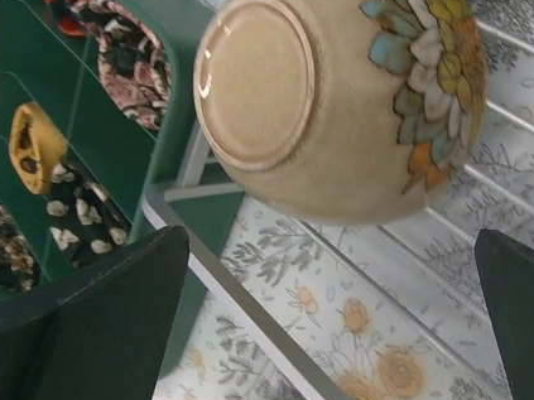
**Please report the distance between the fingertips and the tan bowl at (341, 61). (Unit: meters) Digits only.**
0.053

